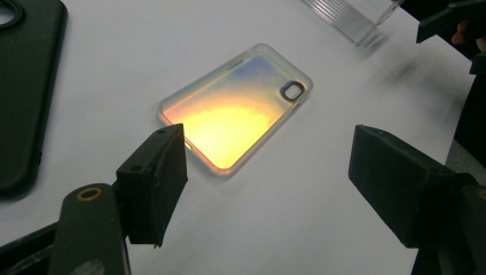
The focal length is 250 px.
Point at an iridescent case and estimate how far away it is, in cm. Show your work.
Location: (232, 108)
Edge pixels: (208, 75), (269, 135)
Size in pixels = sqrt((269 - 208)**2 + (135 - 75)**2) = 86 px
Actual size ~ 7.8 cm
Distance = focal length * actual size / size in pixels = 250 * 7.8 / 86 = 22.7 cm
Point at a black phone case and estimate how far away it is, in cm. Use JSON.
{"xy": [32, 32], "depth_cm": 17.7}
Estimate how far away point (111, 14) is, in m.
0.225
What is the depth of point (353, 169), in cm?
10.1
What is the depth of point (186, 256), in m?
0.149
